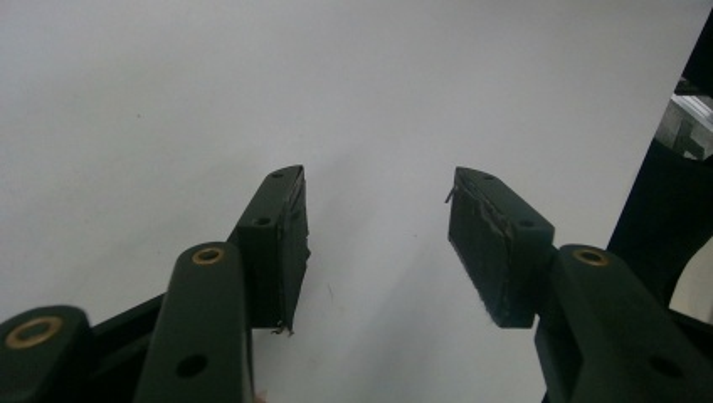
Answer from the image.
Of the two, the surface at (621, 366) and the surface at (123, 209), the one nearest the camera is the surface at (621, 366).
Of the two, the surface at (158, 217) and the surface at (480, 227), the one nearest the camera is the surface at (480, 227).
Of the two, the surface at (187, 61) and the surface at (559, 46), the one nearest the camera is the surface at (187, 61).
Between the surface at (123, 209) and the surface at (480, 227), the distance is 11.6 centimeters.
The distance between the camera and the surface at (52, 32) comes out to 13.8 centimeters.
